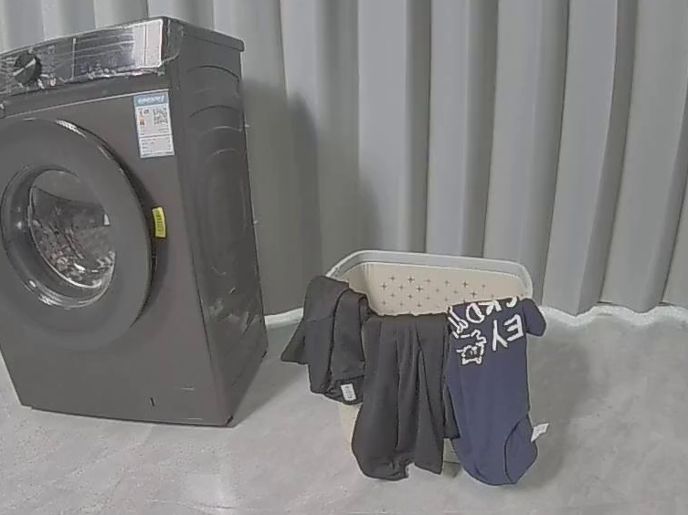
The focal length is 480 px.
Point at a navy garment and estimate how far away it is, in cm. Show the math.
Position in the image: (484, 350)
Edges: (490, 483), (496, 300)
Apparent size = √((496 - 490)² + (483 - 300)²) = 183 px
Actual size ≈ 30.6 cm
Depth = focal length × actual size / apparent size = 480 × 30.6 / 183 = 80.3 cm
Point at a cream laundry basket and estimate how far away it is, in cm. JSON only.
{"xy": [399, 281], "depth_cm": 105.4}
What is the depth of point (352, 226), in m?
1.437
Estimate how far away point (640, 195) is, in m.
1.355
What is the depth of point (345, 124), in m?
1.310
